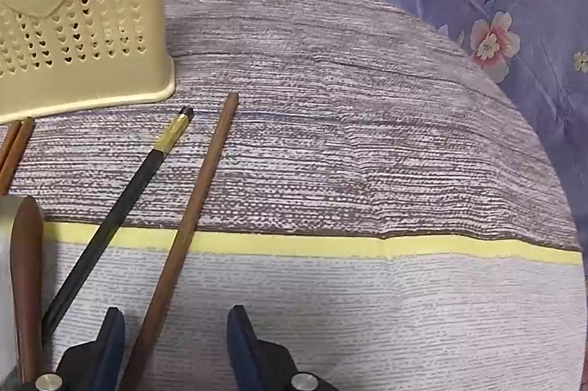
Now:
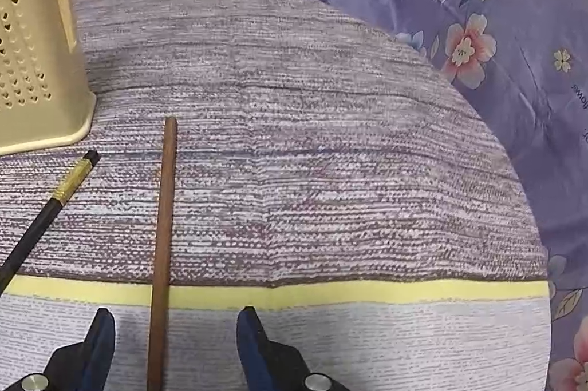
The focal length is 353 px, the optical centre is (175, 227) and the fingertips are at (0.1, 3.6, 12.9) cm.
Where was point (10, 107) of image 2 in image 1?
[97, 58]
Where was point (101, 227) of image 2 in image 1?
[212, 179]
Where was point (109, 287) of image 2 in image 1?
[233, 237]
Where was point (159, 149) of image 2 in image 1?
[253, 110]
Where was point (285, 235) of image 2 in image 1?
[385, 193]
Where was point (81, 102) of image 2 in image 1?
[168, 60]
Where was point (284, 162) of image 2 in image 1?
[370, 130]
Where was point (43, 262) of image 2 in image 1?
[153, 214]
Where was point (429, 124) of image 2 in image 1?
[478, 109]
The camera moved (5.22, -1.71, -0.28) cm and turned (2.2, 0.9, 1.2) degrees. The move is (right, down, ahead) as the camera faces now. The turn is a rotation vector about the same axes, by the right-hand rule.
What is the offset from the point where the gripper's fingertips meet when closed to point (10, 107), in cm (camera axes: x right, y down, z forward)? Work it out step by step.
Match in image 1: (97, 58)
Lens distortion: too large to triangulate
Depth by eye ≈ 19.5 cm
Right of the camera ≈ -10.4 cm
Down from the camera ≈ -7.5 cm
From the fingertips = (right, down, depth) - fingertips = (-10.4, -7.5, 19.5) - (0.1, 3.6, 12.9) = (-10.5, -11.1, 6.6) cm
Would the fingertips close on that exact spot? no
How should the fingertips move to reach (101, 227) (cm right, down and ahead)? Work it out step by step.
Match in image 1: (212, 179)
Lens distortion: small
Corrected for the turn = (212, 179) rotated by (-2.2, -0.9, -1.2) degrees = (205, 192)
Parallax in x = 205 - 101 = 104 px
Pixels from centre = 205 - 175 = 30 px
Depth = (focal length * move right - pixels from centre * move ahead) / parallax = (353 * 5.22 - 30 * (-0.28)) / 104 = (1842.66 - (-8.4)) / 104 = 1851.06 / 104 = 17.8 cm
Right of the camera = (x - centre x) * depth / focal length = (101 - 175) * 17.8 / 353 = -3.7 cm
Down from the camera = (y - centre y) * depth / focal length = (227 - 227) * 17.8 / 353 = 0.0 cm
From the fingertips = (right, down, depth) - fingertips = (-3.7, 0.0, 17.8) - (0.1, 3.6, 12.9) = (-3.8, -3.6, 4.9) cm
Would the fingertips close on that exact spot? no
